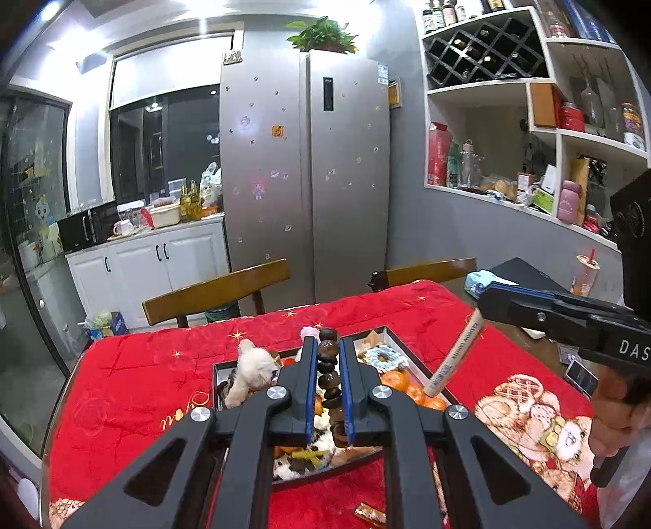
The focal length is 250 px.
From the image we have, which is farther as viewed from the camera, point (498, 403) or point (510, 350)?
point (510, 350)

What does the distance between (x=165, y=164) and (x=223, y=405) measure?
6.507 ft

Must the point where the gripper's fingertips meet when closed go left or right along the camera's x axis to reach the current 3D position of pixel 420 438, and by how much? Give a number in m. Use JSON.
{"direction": "right", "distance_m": 0.027}

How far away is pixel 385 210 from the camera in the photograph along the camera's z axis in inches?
54.59

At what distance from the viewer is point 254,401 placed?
0.075 metres

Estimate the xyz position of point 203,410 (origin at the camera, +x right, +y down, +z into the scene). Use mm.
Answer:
(-41, 44, 67)

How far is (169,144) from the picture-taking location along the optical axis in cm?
146.7

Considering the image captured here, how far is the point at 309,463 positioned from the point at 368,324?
0.336m

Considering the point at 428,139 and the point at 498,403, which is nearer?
the point at 498,403

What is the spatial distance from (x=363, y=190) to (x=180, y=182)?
50.86 inches

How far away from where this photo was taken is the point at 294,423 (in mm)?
70

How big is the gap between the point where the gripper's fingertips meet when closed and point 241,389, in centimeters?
21.8

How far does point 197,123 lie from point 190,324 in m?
1.535

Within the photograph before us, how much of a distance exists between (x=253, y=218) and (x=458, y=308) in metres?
0.984

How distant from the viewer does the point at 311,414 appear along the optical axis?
0.075 meters

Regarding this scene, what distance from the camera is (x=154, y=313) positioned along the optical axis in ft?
1.871

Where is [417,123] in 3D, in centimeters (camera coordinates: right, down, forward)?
(47.4, -81.5, 105.4)

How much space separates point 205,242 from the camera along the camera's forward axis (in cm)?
149.3

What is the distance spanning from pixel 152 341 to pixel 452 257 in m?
1.184

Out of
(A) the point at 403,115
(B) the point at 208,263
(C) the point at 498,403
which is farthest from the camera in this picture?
(B) the point at 208,263

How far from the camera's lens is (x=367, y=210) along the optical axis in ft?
4.413

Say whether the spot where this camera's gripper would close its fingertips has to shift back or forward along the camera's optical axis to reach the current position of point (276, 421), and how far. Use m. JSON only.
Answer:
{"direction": "back", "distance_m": 0.060}

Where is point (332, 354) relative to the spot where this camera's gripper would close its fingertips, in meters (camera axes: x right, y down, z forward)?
(0.003, 0.002, -0.013)

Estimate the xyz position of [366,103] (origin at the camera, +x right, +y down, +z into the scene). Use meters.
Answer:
(0.214, -0.938, 1.079)

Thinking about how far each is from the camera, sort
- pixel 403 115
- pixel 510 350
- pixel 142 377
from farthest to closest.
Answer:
pixel 403 115 → pixel 510 350 → pixel 142 377

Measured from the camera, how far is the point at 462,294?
646mm

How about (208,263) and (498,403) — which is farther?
(208,263)
